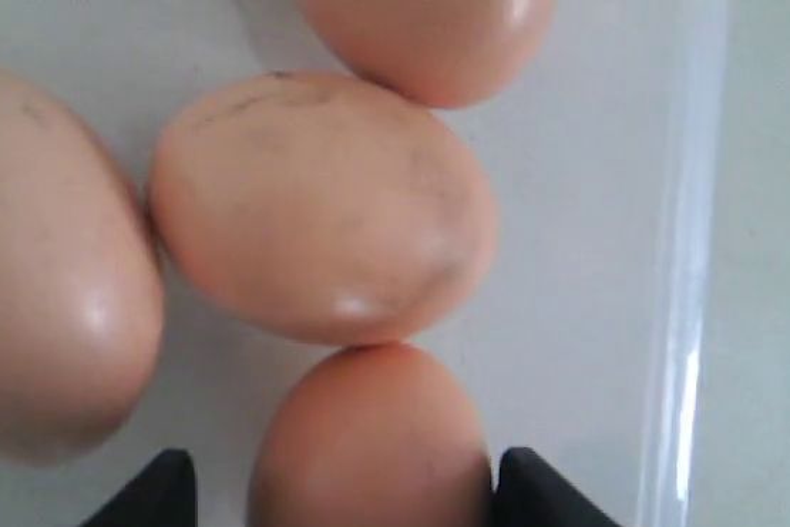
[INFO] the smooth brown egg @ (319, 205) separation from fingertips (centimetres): 5.3
